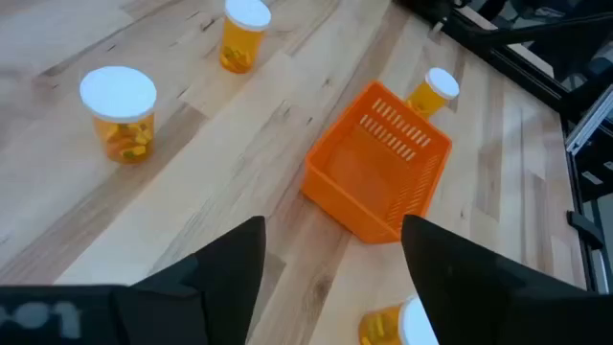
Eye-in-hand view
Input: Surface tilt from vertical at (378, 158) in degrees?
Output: 88
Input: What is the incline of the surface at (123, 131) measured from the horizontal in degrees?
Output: 85
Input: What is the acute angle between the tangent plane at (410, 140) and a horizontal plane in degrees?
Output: 82
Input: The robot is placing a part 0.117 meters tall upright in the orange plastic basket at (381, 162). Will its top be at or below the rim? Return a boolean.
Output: false
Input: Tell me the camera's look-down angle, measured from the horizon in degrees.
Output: 53
